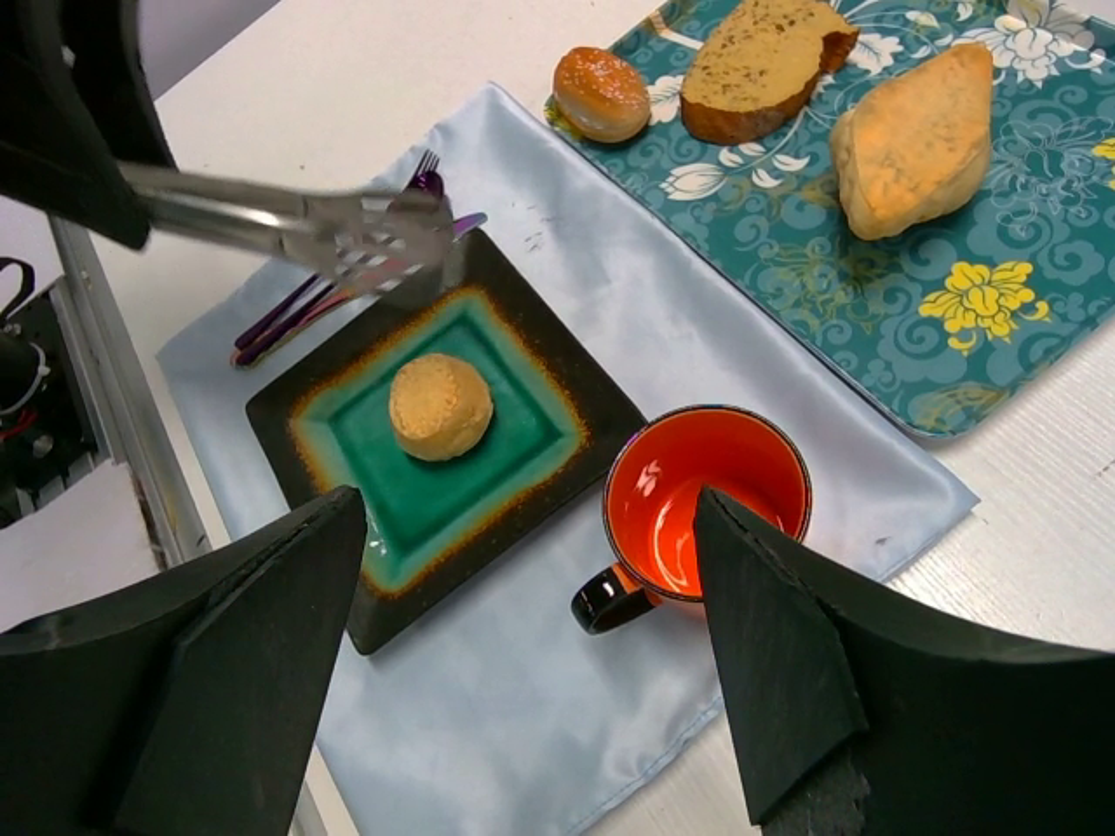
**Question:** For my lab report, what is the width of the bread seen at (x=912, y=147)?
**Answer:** 9.5 centimetres

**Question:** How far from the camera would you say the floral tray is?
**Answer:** 37.4 centimetres

